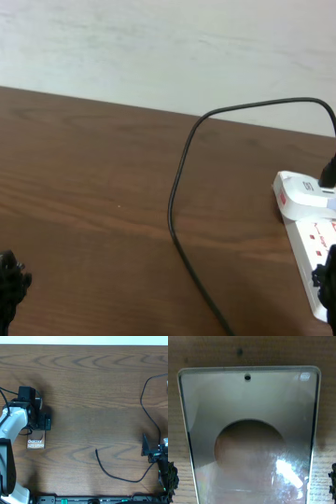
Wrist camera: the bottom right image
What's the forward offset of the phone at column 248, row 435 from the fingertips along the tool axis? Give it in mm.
12 mm

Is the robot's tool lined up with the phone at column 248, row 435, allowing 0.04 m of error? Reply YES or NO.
YES

